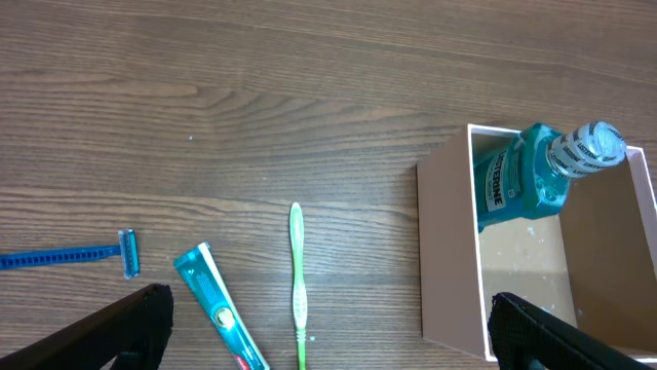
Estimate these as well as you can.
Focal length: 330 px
Q1. In a sideways sweep starting at the far left edge of the camera view, does the gripper line up with the green packet located at (195, 265) after or before its current spot?
A1. Before

Q2. With sorted(objs, key=lambda o: o.x), would the bottle located at (524, 175) appear after or before a detection at the image's centre column?
A2. After

Q3. If the two objects switched spots, which would shift right in the camera's view, the green packet located at (195, 265) or the bottle located at (524, 175)?
A3. The green packet

